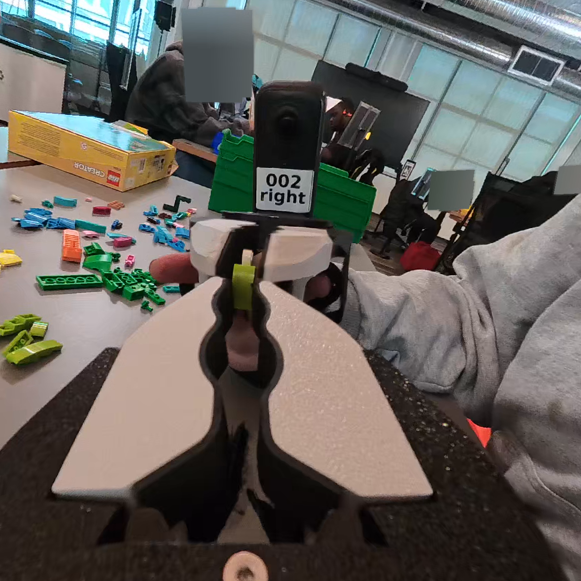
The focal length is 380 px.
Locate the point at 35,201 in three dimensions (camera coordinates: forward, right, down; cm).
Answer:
(41.5, -30.1, -10.5)

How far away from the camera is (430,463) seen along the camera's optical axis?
70mm

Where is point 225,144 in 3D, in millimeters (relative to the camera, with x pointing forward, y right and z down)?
(629, -113, -240)

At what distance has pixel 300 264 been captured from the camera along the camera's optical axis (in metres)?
0.15

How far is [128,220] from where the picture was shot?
0.48 meters

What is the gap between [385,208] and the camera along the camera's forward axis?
486.0 centimetres

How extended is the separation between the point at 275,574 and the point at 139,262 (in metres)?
0.37

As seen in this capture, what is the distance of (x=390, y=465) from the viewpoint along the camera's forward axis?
6.9 centimetres

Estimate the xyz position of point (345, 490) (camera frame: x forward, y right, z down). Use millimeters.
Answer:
(63, 9, 34)

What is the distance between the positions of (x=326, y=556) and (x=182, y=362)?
0.05 m

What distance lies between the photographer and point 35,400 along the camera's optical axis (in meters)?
0.18

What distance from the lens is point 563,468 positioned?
242 millimetres

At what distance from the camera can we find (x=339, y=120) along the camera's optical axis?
9.753ft

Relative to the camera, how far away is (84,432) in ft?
0.22
